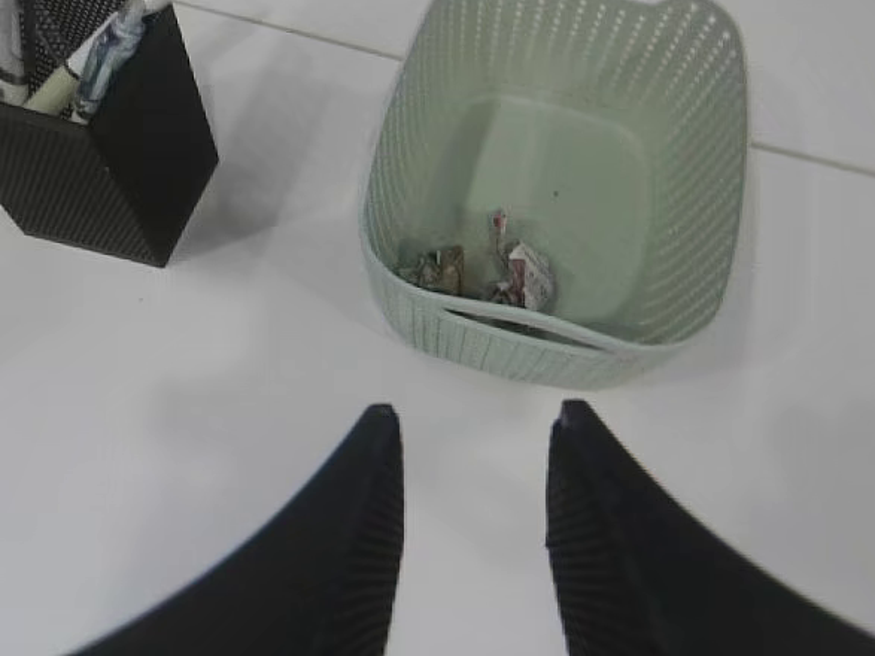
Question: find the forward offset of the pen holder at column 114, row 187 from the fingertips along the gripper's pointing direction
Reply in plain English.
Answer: Along the gripper's pointing direction, the pen holder lies ahead of the fingertips by 19.1 cm.

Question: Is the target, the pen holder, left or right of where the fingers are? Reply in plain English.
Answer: From the hand's current position, the pen holder is to the left.

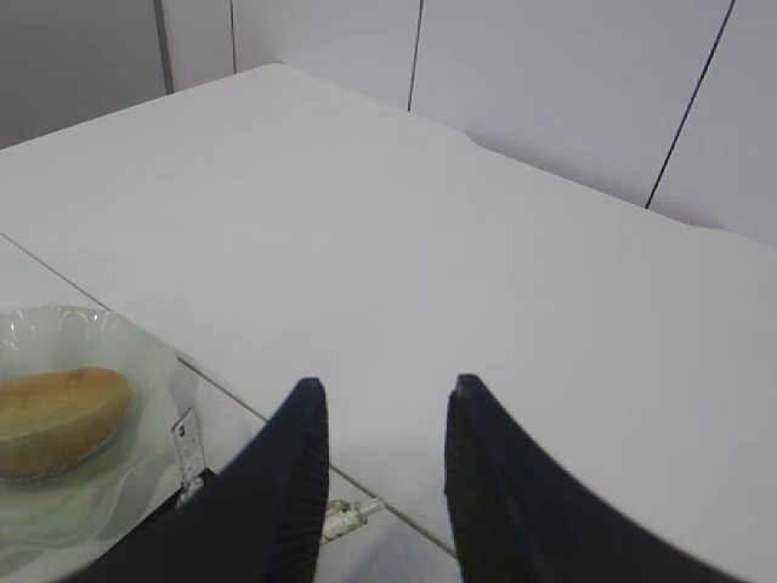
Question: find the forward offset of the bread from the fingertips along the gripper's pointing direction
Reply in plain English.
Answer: Along the gripper's pointing direction, the bread lies ahead of the fingertips by 22.8 cm.

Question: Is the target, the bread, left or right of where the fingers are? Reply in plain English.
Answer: From the hand's current position, the bread is to the left.

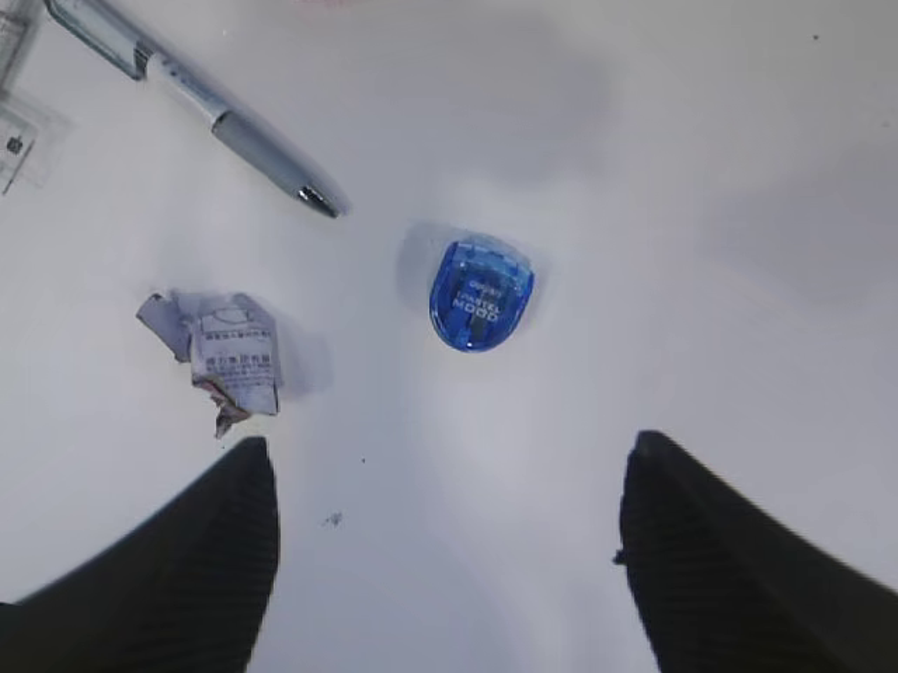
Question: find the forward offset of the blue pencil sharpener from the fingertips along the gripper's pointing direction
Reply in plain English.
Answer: Along the gripper's pointing direction, the blue pencil sharpener lies ahead of the fingertips by 14.0 cm.

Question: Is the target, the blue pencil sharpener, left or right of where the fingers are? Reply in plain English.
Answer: From the hand's current position, the blue pencil sharpener is to the right.

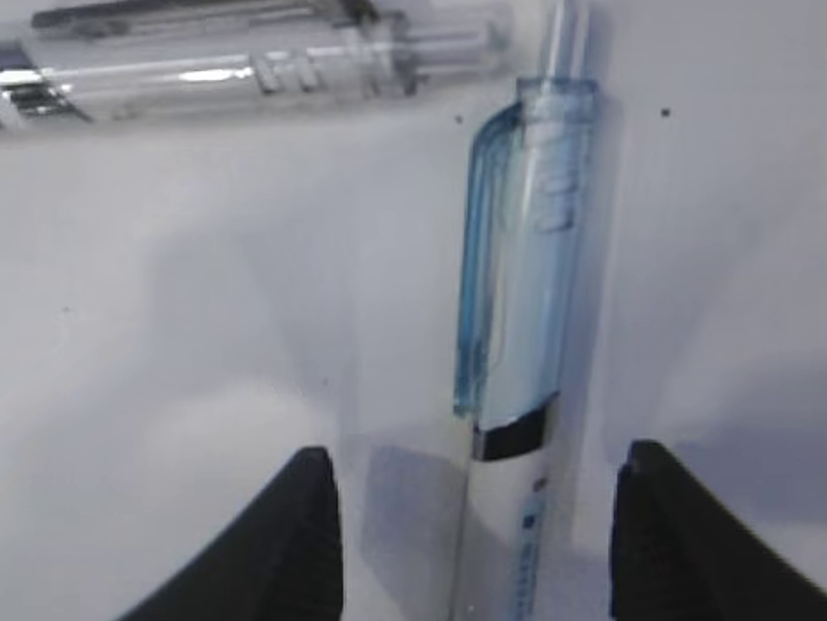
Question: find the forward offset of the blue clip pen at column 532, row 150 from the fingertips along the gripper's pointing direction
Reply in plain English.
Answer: Along the gripper's pointing direction, the blue clip pen lies ahead of the fingertips by 1.1 cm.

